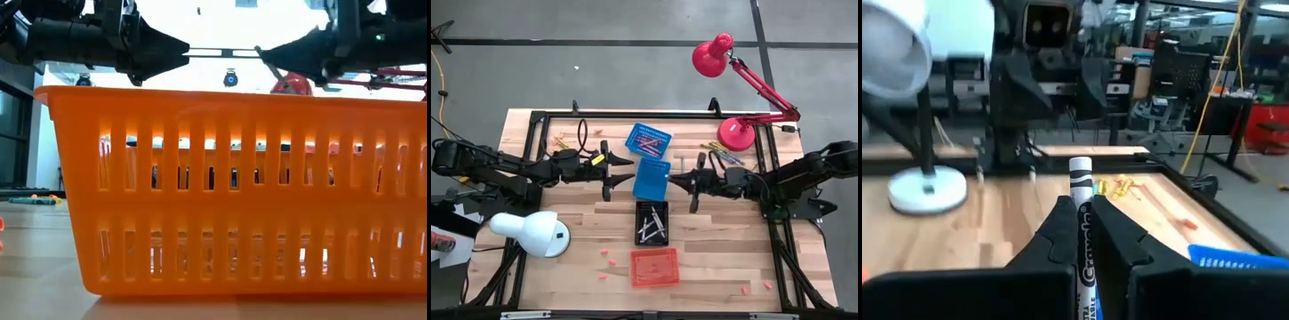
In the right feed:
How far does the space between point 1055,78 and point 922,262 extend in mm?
286

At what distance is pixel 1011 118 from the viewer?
235mm

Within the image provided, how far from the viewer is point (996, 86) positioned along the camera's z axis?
0.239 metres

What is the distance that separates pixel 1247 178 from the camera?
290.1 cm

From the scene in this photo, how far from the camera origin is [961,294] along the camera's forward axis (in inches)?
1.33

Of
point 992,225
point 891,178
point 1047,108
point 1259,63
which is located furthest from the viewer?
point 1259,63

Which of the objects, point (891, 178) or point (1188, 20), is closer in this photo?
point (891, 178)

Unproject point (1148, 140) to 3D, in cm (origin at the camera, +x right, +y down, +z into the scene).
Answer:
(86.4, -24.2, 350.6)

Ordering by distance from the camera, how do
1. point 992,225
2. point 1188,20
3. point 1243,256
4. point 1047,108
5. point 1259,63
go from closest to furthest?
point 1047,108, point 1243,256, point 992,225, point 1188,20, point 1259,63

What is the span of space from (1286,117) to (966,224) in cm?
416.6

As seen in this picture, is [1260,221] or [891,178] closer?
[891,178]

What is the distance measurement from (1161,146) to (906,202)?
325.4cm

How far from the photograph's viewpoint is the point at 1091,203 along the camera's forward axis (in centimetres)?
9.9

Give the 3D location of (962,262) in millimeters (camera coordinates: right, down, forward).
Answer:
(-146, 132, 363)

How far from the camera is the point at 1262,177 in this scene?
9.730 feet

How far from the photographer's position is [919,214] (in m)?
0.446

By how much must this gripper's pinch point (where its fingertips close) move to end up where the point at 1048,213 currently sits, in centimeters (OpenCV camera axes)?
(-5.2, 7.2, 38.2)

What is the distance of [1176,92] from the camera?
7.366 feet

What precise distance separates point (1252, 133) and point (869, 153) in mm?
4019

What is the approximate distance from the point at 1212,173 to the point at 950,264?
117.45 inches

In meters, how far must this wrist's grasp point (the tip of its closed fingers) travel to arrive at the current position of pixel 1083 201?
0.010

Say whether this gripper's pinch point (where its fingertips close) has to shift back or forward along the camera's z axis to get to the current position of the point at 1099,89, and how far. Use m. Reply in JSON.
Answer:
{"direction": "forward", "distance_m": 0.143}

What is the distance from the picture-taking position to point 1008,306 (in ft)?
0.114

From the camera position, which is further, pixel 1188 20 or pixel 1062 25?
pixel 1188 20

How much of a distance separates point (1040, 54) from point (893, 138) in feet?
1.335

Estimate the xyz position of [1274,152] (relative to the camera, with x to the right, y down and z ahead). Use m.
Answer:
(2.450, -0.095, 3.653)

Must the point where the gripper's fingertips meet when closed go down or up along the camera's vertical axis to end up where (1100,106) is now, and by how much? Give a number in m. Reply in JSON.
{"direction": "up", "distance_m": 0.057}
